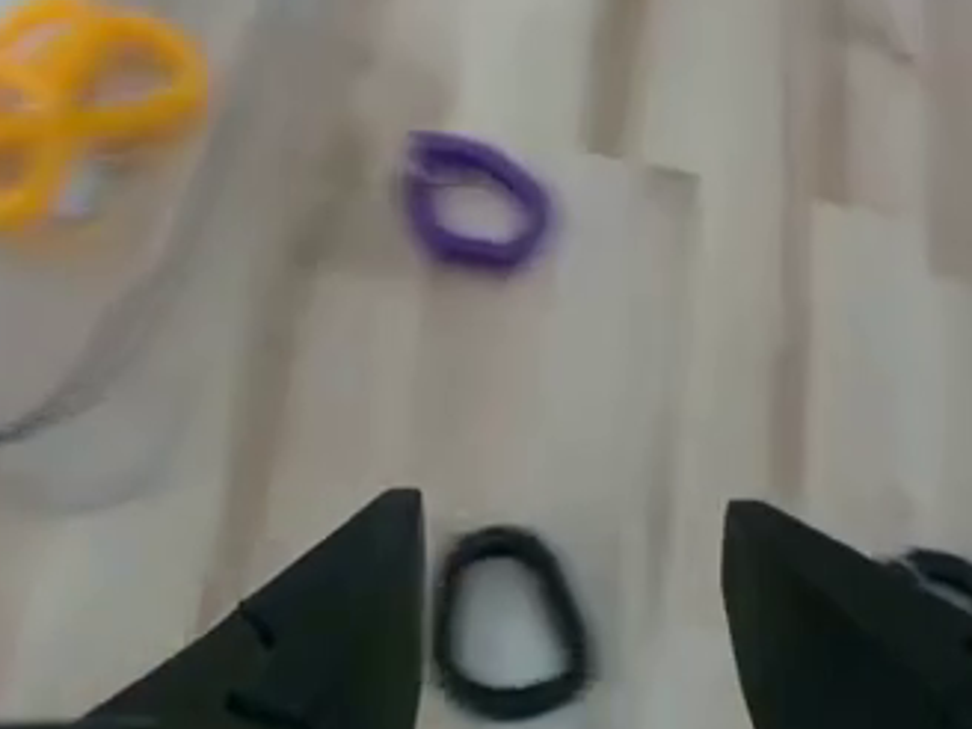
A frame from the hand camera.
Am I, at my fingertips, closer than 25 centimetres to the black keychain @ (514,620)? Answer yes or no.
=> Yes.
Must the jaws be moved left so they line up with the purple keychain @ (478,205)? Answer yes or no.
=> Yes.
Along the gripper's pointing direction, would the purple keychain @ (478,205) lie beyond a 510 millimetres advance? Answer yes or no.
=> No.
